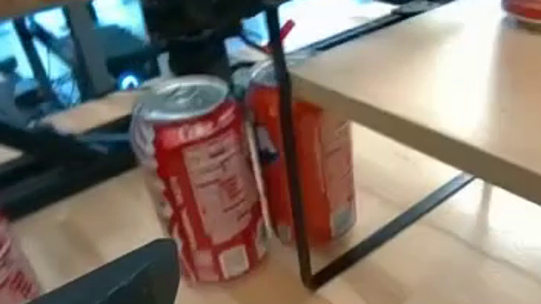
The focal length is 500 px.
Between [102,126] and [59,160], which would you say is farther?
[102,126]

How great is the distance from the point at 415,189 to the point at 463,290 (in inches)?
4.37

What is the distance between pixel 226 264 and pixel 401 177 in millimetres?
172

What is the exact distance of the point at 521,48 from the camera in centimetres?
23.0

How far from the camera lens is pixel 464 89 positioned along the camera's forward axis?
0.200m

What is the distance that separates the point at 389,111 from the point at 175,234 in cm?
16.8

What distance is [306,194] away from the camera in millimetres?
314

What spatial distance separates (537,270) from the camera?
0.977 ft

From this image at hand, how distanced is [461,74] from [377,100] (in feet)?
0.143

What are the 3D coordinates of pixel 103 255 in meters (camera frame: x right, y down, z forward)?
(-0.121, 0.077, 0.380)

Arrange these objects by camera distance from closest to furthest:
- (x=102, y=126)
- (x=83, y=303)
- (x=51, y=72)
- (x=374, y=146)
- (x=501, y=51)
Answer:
(x=83, y=303)
(x=501, y=51)
(x=374, y=146)
(x=102, y=126)
(x=51, y=72)

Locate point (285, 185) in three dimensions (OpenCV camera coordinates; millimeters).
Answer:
(10, 21, 315)

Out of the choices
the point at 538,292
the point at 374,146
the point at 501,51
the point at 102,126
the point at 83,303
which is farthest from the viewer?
the point at 102,126

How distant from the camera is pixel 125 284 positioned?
0.281 feet

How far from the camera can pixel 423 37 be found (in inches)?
10.18

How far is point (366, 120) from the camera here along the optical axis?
0.205 metres

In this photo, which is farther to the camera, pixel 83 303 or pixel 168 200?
pixel 168 200

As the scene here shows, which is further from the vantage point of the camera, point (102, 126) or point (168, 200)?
point (102, 126)

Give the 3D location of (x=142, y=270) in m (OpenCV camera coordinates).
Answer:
(-0.023, 0.021, 0.091)

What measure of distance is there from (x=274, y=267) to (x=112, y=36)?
211.7 centimetres

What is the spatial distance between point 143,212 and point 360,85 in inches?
10.23

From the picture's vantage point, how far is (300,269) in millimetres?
310

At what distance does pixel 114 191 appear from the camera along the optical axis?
455mm
